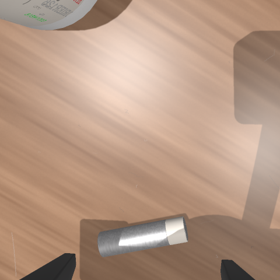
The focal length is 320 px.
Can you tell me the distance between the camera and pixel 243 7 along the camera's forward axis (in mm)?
162

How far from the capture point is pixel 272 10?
16.0 cm

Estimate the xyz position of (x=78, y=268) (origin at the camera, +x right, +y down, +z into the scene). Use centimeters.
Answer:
(-3.7, 8.0, 20.4)

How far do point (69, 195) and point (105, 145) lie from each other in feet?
0.125

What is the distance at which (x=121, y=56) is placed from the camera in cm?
17.5

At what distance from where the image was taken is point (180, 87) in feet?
0.570

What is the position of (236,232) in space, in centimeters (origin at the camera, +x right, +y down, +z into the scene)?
(5.7, 5.4, 18.5)

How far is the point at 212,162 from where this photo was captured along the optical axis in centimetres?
17.9

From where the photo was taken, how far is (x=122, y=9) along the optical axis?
0.559 feet

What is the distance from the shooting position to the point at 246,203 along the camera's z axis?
0.181 metres

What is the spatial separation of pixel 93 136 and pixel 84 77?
33 mm

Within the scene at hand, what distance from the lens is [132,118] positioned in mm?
181

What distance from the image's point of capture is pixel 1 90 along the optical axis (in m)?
0.188

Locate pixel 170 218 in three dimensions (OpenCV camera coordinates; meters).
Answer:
(0.017, 0.045, 0.183)
